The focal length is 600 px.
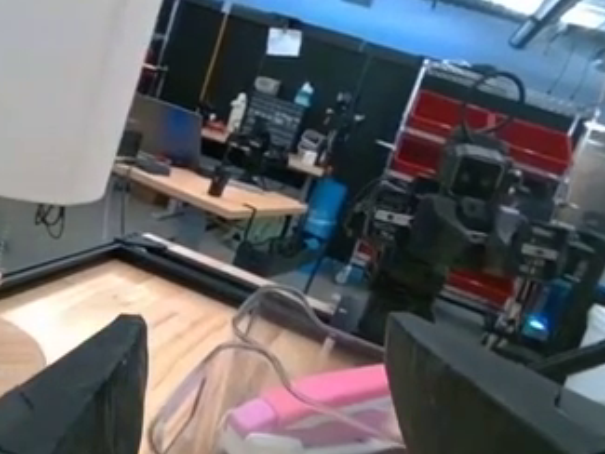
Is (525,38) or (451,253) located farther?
(525,38)

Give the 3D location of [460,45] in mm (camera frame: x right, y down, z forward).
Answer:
(1280, -1498, 5233)

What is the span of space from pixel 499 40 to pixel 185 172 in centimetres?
377.9

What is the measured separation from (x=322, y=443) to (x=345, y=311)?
375 mm

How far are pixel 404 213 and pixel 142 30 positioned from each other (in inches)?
13.34

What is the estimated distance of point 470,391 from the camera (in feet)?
0.267

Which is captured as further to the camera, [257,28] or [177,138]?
[257,28]

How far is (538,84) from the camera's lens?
5109 millimetres

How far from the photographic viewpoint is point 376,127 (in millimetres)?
4939

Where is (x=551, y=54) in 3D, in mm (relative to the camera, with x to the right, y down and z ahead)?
(1941, -1359, 5093)

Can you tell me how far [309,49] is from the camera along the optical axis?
197.92 inches

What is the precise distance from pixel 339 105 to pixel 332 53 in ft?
1.431

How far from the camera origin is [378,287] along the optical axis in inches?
30.06

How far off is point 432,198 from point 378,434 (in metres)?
0.222

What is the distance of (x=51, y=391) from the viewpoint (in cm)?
6.9

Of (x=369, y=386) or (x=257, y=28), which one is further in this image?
(x=257, y=28)

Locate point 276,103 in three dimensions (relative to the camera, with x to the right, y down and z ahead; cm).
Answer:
(-22.6, -99.4, 489.4)

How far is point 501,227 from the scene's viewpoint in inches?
22.73

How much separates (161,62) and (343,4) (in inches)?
64.68

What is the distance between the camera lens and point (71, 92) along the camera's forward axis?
0.321m

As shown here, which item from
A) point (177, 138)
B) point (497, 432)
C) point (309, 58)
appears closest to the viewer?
point (497, 432)

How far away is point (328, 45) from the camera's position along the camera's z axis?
5012 mm

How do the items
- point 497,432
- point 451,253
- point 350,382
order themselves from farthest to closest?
point 451,253, point 350,382, point 497,432
